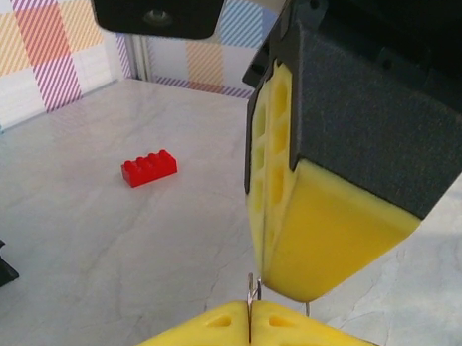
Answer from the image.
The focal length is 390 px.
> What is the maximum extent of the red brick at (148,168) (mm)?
68
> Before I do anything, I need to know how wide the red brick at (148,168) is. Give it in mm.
33
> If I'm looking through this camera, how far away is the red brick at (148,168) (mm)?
492
